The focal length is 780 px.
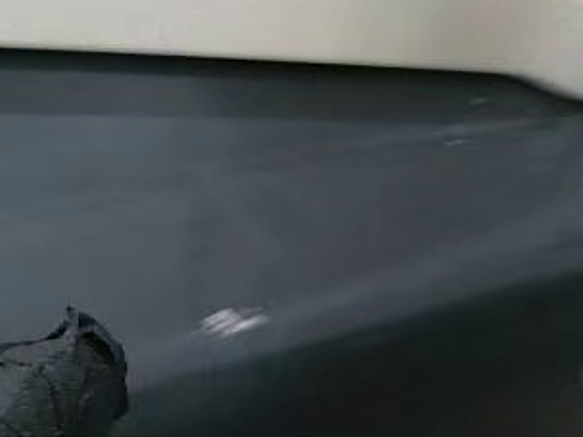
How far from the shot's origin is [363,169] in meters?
0.253

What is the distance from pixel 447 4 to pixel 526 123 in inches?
2.07

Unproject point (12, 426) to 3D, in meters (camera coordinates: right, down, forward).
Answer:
(-0.027, 0.020, 0.076)

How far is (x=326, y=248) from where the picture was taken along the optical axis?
22.0cm

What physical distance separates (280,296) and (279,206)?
3.9 centimetres

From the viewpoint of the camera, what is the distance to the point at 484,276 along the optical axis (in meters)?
0.218

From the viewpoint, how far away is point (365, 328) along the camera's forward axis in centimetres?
20.0

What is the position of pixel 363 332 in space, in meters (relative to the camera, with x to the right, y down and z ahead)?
(0.019, 0.030, 0.199)

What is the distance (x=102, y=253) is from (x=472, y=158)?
5.03 inches

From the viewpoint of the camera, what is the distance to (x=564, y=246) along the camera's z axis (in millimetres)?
231

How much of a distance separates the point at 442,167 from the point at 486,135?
2.9cm

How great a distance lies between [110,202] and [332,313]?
0.074 metres

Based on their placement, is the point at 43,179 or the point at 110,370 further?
the point at 43,179

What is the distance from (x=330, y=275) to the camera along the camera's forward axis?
211mm

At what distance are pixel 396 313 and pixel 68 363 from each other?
12.7 cm

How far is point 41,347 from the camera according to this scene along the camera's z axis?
8.9 cm

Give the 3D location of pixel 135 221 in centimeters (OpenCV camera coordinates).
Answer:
(-4.4, 0.1, 22.2)

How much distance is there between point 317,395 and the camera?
0.196 meters

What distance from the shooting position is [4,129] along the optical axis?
0.821ft

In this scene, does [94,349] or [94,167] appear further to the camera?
[94,167]

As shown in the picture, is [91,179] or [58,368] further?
[91,179]
